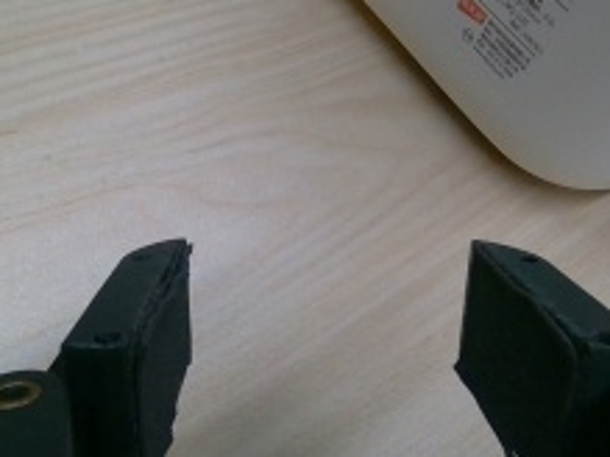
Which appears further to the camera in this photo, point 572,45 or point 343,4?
point 343,4

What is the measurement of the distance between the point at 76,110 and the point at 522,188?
127mm

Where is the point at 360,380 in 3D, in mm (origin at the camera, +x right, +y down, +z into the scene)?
(12, 34, 136)

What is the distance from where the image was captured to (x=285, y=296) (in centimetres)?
14.3

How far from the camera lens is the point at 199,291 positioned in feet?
0.457

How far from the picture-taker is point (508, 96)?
0.158 meters

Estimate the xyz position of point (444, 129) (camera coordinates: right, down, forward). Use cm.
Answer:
(4.2, -2.9, 18.5)

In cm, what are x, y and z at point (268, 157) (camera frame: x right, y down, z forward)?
(-1.0, -1.9, 16.5)

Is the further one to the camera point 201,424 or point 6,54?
point 6,54

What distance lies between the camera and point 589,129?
15.1 centimetres

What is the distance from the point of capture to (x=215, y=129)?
0.546 ft

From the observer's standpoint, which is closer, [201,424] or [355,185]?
[201,424]

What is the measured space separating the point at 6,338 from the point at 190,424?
43 millimetres

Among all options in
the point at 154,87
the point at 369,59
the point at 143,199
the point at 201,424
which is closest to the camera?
the point at 201,424

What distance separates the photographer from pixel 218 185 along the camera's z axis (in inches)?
6.16

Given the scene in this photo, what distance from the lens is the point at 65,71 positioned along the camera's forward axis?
16.6 cm

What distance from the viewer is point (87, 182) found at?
0.488 ft

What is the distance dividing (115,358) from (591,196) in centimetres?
15.9

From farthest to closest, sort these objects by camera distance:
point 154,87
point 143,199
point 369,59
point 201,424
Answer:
point 369,59
point 154,87
point 143,199
point 201,424

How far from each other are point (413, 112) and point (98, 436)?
0.469 ft

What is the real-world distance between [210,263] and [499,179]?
0.089 meters

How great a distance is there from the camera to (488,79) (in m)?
0.160

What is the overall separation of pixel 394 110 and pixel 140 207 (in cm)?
8.2
